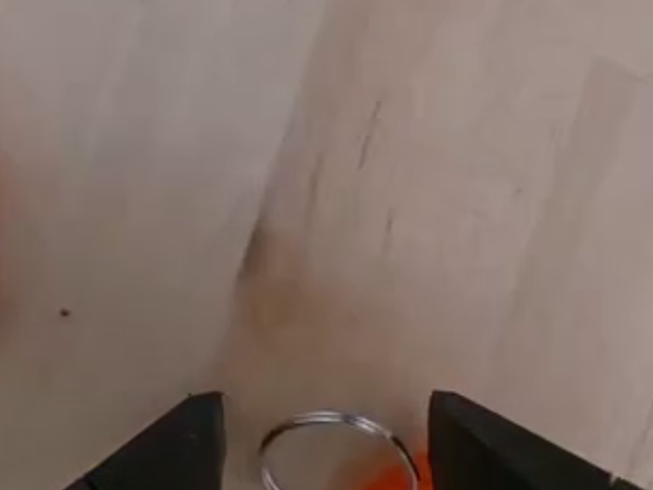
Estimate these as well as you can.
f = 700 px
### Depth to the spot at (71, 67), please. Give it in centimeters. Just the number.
10

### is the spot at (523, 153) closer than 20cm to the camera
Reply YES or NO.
YES.

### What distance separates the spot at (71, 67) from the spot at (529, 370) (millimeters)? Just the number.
87

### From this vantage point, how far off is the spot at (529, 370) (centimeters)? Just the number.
12

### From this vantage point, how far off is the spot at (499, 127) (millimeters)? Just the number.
117

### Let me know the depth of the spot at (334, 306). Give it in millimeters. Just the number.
109

